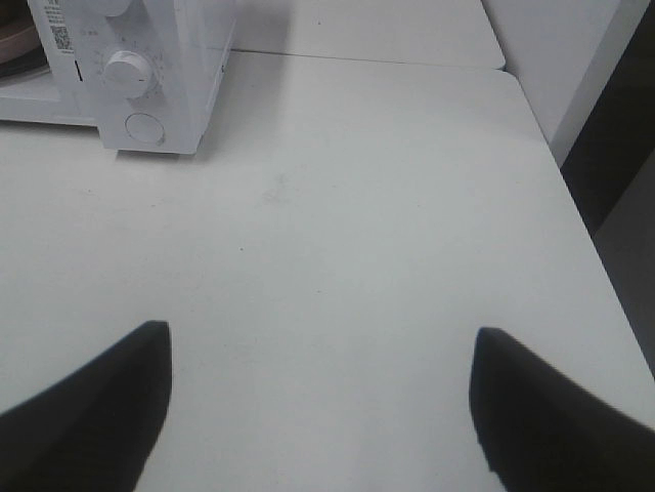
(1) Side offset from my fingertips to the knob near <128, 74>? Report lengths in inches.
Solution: left by 6.4
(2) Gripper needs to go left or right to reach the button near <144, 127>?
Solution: left
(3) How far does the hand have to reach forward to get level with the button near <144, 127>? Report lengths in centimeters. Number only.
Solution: 40.0
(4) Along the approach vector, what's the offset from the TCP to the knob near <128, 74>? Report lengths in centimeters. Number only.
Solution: 36.0
